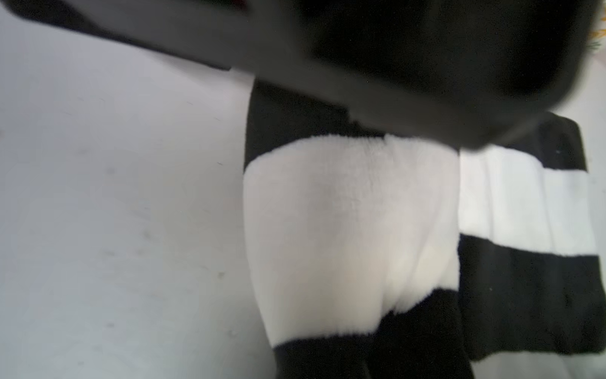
shallower of point (341, 375) and point (106, 233) ... point (341, 375)
point (123, 273) vs point (486, 216) closest ... point (123, 273)
Distance (point (80, 208), point (50, 165)) ... 2 centimeters
range to point (80, 208) ... 11 centimeters
lens-to-point (50, 165) distance ... 11 centimeters
